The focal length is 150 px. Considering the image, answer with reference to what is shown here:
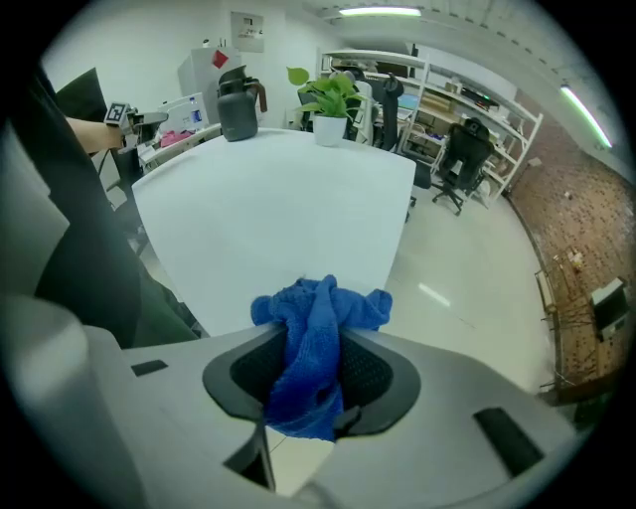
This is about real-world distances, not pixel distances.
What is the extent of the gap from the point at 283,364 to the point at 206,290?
9.6cm

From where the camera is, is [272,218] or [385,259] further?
[272,218]

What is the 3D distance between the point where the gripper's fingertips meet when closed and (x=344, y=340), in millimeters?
33

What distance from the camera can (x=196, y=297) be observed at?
0.115 meters

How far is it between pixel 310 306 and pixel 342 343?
3.2 centimetres

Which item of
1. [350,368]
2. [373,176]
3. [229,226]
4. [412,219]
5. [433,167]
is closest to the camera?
[350,368]

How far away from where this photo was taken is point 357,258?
0.149 metres

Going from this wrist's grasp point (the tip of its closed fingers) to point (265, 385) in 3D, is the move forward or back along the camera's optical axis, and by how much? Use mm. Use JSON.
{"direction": "back", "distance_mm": 36}

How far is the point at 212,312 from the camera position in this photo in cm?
10.8

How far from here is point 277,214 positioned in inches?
7.39

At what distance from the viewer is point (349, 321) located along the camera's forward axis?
10.0cm

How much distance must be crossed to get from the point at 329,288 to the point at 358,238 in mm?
82

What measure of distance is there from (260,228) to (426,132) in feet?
10.554

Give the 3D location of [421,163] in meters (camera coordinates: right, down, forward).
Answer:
(0.968, -0.800, 1.095)

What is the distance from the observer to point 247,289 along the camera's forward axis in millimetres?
124

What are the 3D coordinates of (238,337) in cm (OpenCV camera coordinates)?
(-4.4, 4.9, 7.3)

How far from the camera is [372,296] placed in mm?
117

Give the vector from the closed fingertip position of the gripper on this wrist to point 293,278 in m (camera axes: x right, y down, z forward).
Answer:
(-0.013, -0.028, 0.026)

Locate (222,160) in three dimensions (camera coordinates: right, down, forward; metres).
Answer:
(-0.250, -0.240, 0.325)

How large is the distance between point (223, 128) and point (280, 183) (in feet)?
1.471

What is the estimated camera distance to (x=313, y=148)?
365mm

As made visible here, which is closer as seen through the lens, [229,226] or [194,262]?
[194,262]

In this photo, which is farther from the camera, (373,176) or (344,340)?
(373,176)

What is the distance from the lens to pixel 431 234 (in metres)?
1.244

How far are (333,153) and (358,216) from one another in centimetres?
25.5

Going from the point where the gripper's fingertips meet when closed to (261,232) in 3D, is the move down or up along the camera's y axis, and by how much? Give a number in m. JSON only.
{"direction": "up", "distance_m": 0.075}

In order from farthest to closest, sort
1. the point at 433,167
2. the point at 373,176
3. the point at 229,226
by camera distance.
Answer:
the point at 433,167, the point at 373,176, the point at 229,226
